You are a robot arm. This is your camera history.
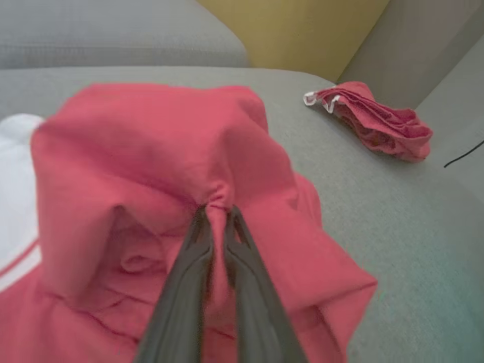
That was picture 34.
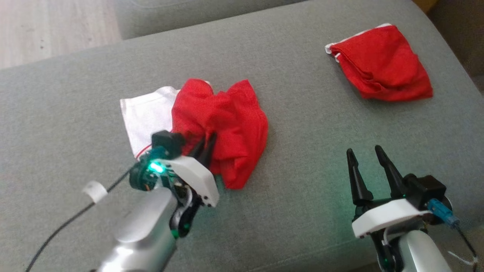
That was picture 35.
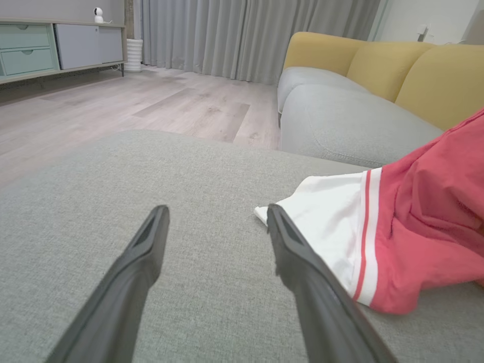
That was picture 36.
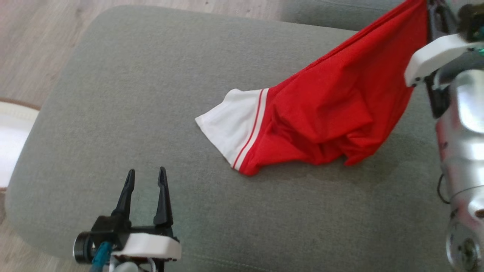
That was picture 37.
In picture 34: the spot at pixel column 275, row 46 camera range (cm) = 61.5
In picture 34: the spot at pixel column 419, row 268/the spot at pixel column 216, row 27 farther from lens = spot at pixel column 216, row 27
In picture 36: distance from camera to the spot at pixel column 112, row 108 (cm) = 166.1
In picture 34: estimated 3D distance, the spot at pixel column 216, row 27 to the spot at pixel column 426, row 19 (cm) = 51.2
